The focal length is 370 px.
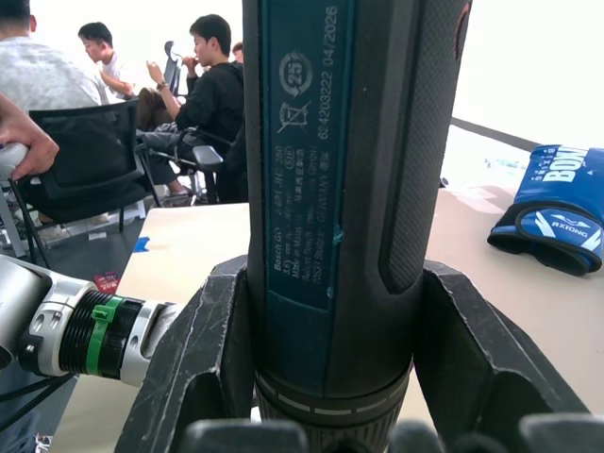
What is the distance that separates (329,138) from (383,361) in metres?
0.044

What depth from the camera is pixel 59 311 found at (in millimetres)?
238

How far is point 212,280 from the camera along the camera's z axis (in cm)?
7.4

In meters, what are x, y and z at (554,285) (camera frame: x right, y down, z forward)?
(0.300, 0.074, 0.444)

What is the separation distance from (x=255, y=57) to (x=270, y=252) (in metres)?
0.032

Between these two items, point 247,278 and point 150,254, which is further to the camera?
point 150,254

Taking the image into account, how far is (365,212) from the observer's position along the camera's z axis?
0.059 meters

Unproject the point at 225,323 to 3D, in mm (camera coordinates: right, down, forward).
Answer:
(-13, 17, 62)

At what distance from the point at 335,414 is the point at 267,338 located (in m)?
0.021

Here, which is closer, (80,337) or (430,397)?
(430,397)

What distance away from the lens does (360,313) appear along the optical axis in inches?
2.57

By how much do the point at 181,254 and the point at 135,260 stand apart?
5.8 centimetres

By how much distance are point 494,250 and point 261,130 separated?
1.751 ft

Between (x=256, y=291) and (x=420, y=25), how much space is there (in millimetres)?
52

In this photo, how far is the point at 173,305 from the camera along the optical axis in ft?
0.876

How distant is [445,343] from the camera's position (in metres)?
0.068

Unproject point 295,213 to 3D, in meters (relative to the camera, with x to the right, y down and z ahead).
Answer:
(-0.001, -0.002, 0.061)

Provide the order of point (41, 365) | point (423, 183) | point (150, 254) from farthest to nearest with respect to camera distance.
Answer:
point (150, 254)
point (41, 365)
point (423, 183)

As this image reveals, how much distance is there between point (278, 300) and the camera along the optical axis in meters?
0.069

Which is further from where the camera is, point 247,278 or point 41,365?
point 41,365

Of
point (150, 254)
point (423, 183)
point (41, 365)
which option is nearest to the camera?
point (423, 183)

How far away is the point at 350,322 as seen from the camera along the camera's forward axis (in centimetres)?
6.6

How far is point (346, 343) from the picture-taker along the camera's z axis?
6.8 centimetres
